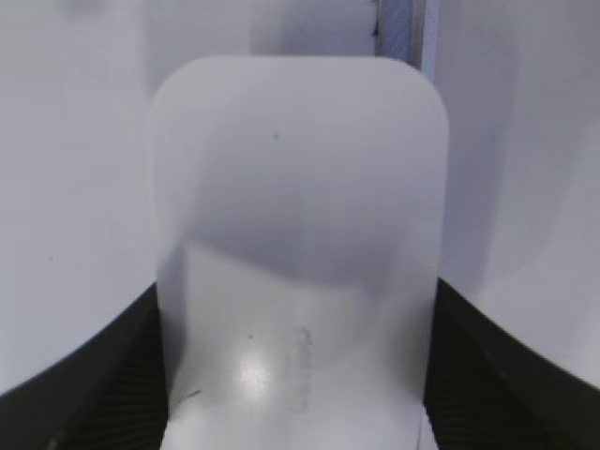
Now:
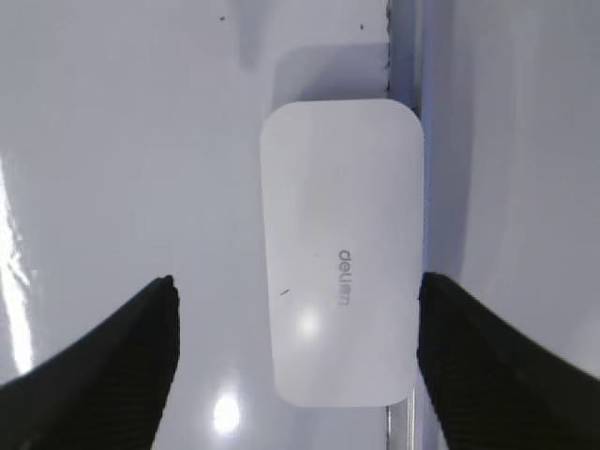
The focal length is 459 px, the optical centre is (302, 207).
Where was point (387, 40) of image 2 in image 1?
out of view
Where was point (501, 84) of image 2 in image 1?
[525, 32]
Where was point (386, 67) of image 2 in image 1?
[373, 2]
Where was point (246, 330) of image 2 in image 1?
hidden
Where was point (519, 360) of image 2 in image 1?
on the gripper
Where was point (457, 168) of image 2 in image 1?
[460, 146]
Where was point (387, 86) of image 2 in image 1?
[375, 29]
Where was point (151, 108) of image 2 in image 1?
[16, 51]
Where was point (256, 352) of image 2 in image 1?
hidden
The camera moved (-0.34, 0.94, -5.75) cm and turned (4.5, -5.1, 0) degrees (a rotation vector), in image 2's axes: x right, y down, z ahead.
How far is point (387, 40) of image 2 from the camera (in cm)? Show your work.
Match in image 1: out of view, so can't triangulate
Depth ~ 18.7 cm
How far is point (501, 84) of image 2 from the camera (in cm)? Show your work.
Match in image 1: (525, 32)
Lens distortion: small
Corrected for the turn = (525, 32) rotated by (-4.5, 5.1, 0) degrees = (571, 65)
Disparity in x = 571 - 501 = 70 px
Pixels from centre = 571 - 302 = 269 px
Depth = (focal length * move right - pixels from centre * move ahead) / disparity = (459 * (-0.34) - 269 * (-5.75)) / 70 = (-156.06 - (-1546.75)) / 70 = 1390.69 / 70 = 19.9 cm
